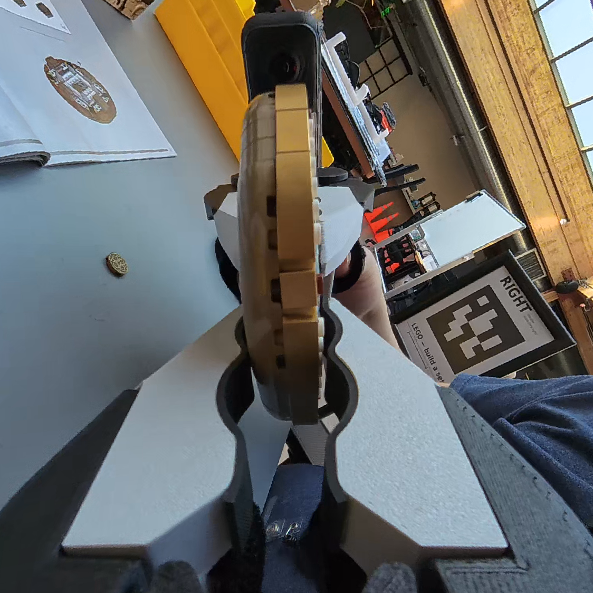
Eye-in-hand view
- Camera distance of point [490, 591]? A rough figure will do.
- 0.05 m
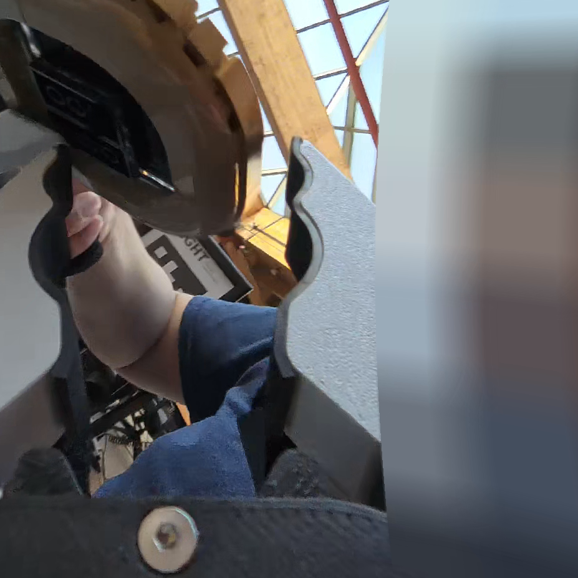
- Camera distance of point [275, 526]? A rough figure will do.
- 0.06 m
